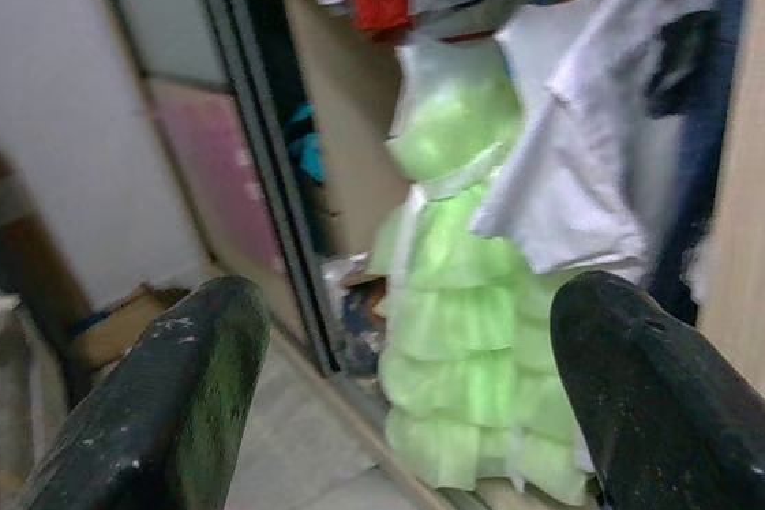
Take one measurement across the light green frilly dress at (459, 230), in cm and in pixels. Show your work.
Actual span ≈ 60.1 cm
Edge pixels: (437, 43), (488, 476)
Apparent span = √((488 - 437)² + (476 - 43)²) = 436 px
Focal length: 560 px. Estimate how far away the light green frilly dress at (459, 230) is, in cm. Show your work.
Distance from the camera = focal length × actual span / apparent span = 560 × 60.1 / 436 = 77.2 cm
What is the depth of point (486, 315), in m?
0.73
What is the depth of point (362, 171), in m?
0.99
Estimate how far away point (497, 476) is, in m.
0.82
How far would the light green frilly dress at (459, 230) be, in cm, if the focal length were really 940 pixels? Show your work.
Distance from the camera = focal length × actual span / apparent span = 940 × 60.1 / 436 = 129.6 cm
